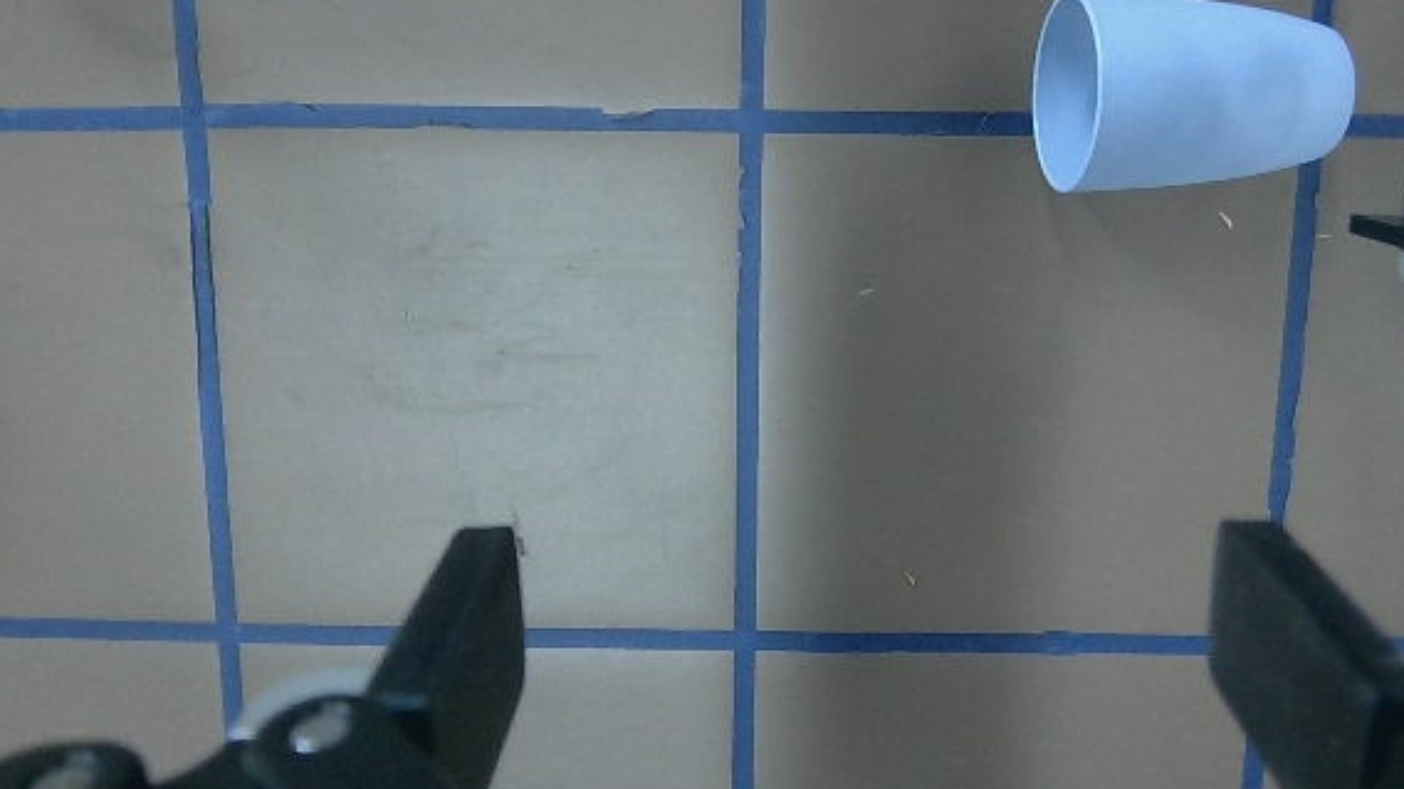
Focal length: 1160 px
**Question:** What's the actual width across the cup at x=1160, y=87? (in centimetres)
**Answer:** Approx. 6.7 centimetres

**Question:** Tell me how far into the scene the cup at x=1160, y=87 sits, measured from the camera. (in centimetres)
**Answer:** Approx. 41.3 centimetres

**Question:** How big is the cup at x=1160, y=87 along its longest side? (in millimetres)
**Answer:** Approx. 118 millimetres

